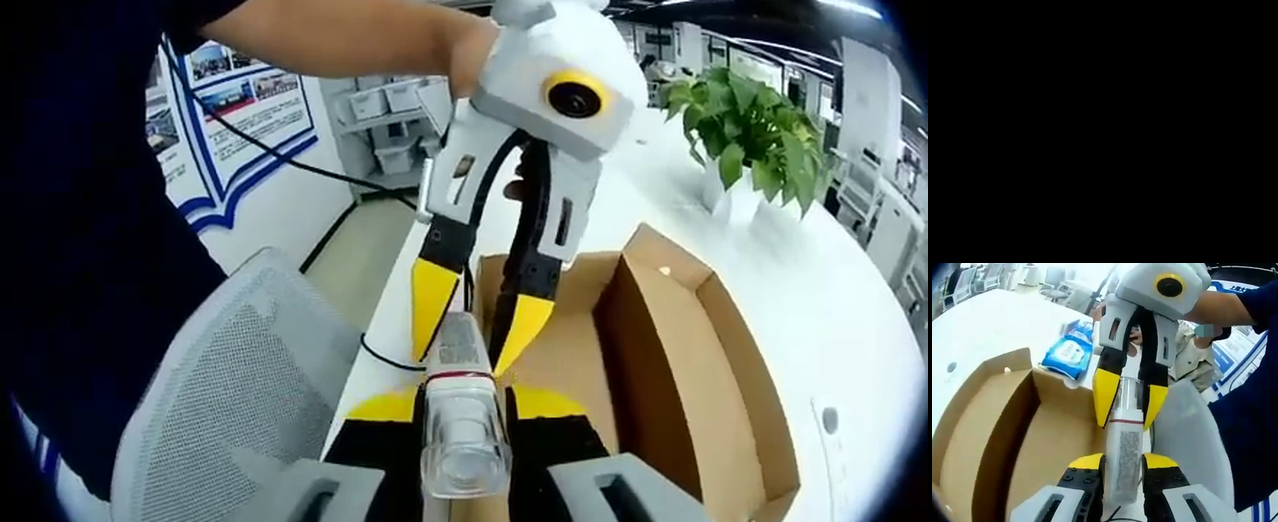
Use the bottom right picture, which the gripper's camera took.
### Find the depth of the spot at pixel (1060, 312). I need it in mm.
635 mm

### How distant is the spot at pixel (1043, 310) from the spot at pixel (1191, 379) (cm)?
98.0 cm

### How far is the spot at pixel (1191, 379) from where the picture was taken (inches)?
31.2 in

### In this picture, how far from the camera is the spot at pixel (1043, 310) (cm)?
56.9 cm

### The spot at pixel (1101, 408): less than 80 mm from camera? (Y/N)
N

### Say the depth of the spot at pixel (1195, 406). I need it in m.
0.325 m

